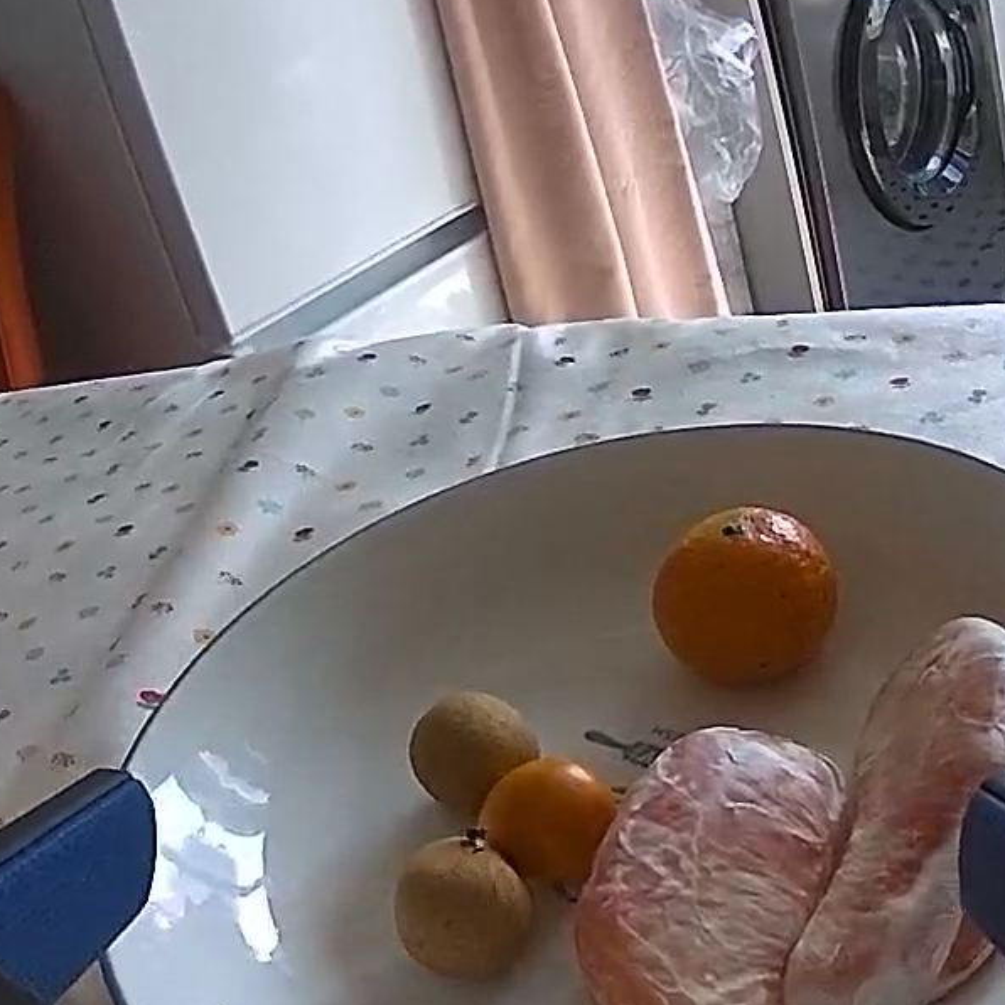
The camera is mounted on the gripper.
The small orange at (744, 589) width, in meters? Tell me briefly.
0.040 meters, roughly.
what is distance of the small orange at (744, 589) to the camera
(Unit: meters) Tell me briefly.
The small orange at (744, 589) sits about 0.262 meters away.
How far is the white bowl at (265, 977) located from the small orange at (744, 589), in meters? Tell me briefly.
Approximately 0.125 meters.
